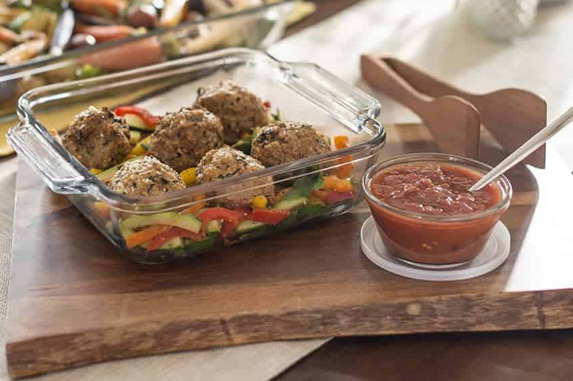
depth from camera for the small glass bowl
Report lengths in millimeters.
973 millimetres
Order pixel 240,276 and the roasted carrot near 127,55 by distance to the camera: which is closest?
pixel 240,276
camera to pixel 527,217 distance pls
Report lengths in millimeters.
1052 millimetres
What's the depth to pixel 117,309 in millimeters?
969 millimetres
